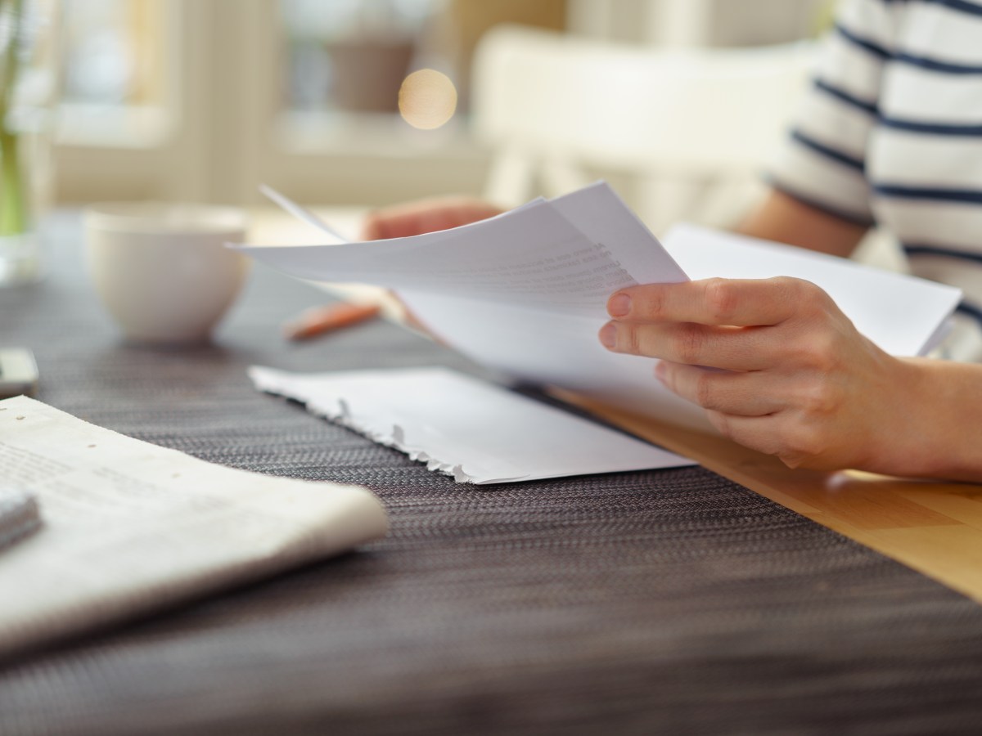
Measured from the camera, the white chair is 182.1 cm away.
Seen from the camera, the white ceramic mug lies at a depth of 99.5 cm.
When the spot at (928, 36) and the spot at (795, 402) are compared by camera distance, the farther is the spot at (928, 36).
Relative to the camera, the spot at (137, 594) sits at a depth of 59.2 cm.
